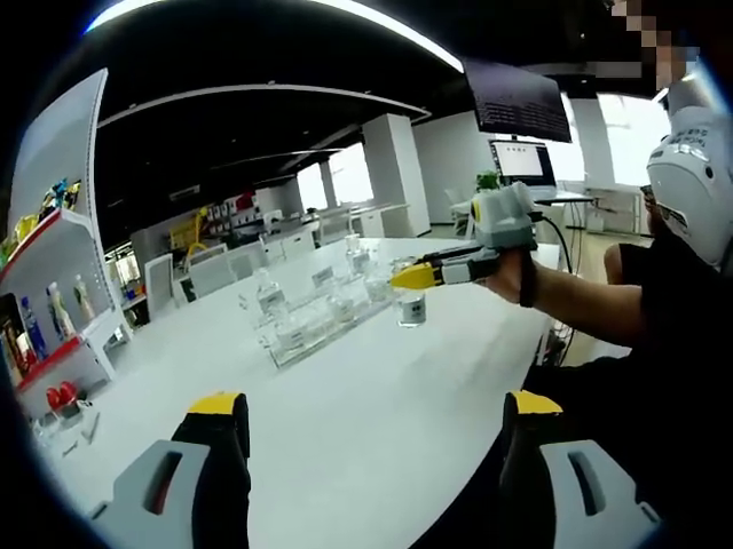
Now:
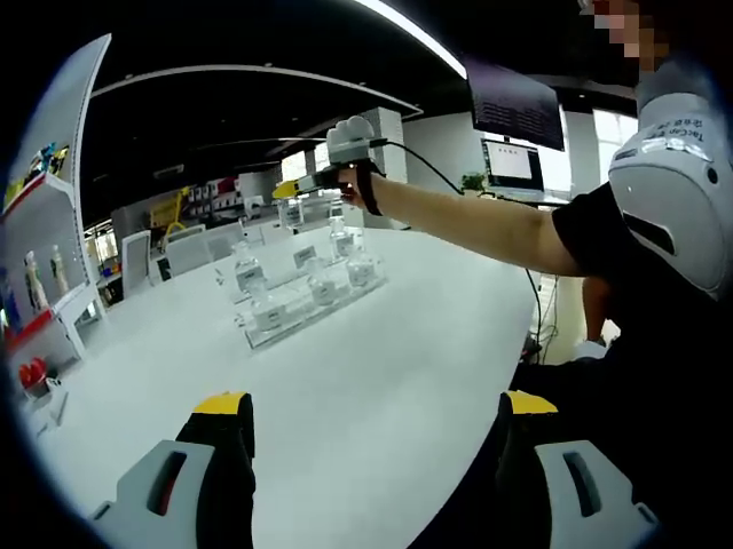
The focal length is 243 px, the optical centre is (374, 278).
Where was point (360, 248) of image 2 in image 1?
[376, 264]
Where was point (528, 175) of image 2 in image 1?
[539, 172]
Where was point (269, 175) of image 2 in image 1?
[286, 189]
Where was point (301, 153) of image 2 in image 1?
[316, 165]
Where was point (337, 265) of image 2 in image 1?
[355, 283]
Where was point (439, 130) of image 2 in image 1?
[448, 131]
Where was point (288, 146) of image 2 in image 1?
[301, 160]
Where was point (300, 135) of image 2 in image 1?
[313, 147]
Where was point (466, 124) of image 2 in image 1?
[473, 123]
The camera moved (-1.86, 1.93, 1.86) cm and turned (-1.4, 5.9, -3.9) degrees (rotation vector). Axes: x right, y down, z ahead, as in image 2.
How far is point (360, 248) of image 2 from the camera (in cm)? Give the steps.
Same point in image 1: (376, 264)
Lens distortion: small
With the camera's turn undone = (376, 264) rotated by (1.4, -5.9, 3.9) degrees = (352, 257)
Parallax in y = 257 − 248 = 9 px, too small to triangulate
Depth by eye ≈ 54.7 cm
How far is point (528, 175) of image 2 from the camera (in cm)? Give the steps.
Same point in image 1: (539, 172)
Lens distortion: too large to triangulate
Depth by eye ≈ 89.9 cm
